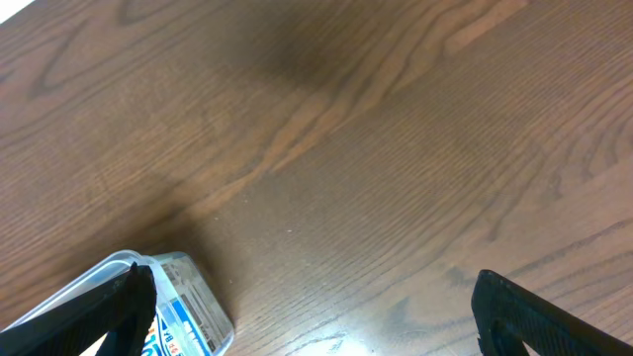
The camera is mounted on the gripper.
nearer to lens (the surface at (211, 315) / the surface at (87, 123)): surface at (211, 315)
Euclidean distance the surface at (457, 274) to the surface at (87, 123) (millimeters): 443
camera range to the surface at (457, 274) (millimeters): 315
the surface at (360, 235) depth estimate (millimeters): 329
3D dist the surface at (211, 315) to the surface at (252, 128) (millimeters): 195
